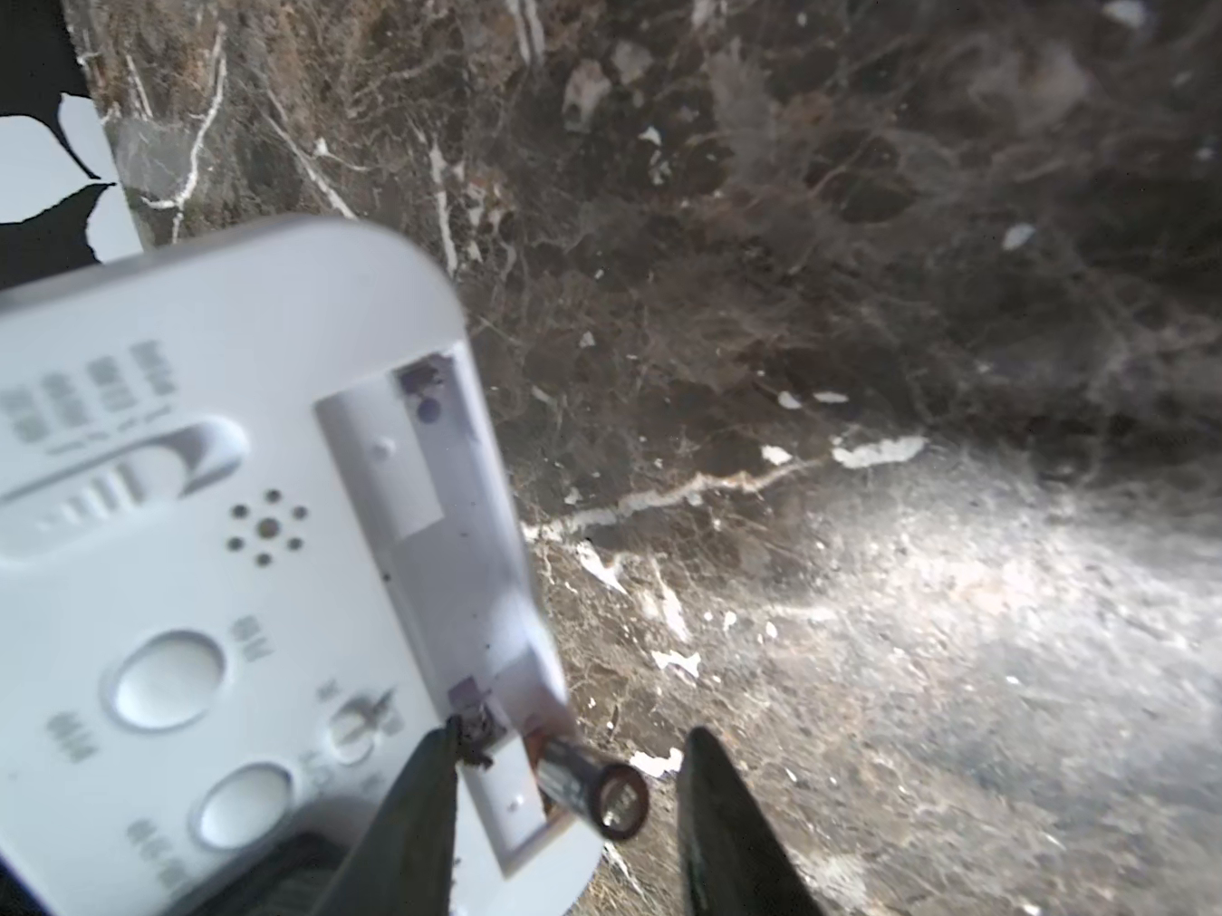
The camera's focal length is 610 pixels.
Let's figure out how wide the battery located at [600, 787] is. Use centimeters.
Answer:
About 1.1 cm.
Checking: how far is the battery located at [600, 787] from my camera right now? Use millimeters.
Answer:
About 102 mm.
